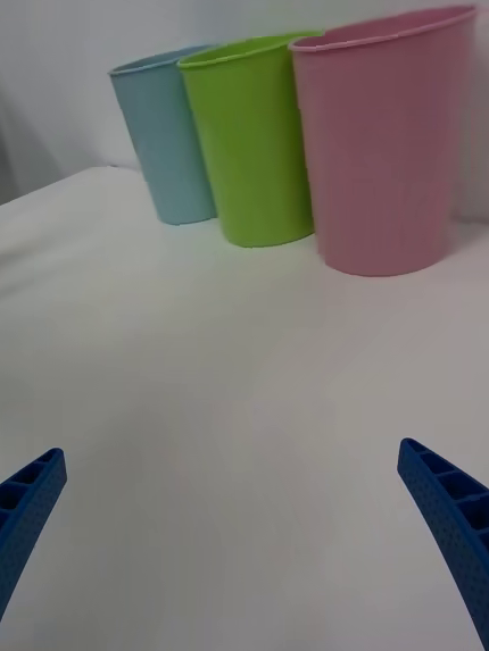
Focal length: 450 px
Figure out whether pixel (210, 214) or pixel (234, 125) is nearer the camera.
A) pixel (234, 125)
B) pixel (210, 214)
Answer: A) pixel (234, 125)
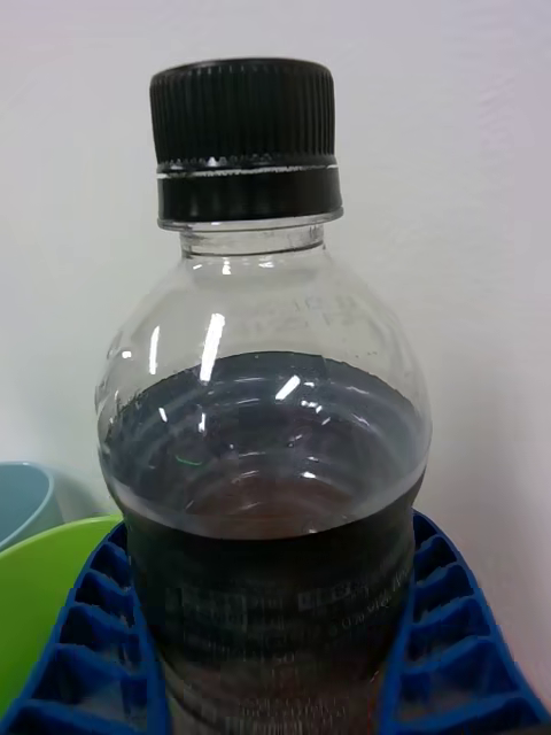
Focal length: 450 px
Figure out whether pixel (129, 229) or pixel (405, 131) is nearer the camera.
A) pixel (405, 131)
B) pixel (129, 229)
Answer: A) pixel (405, 131)
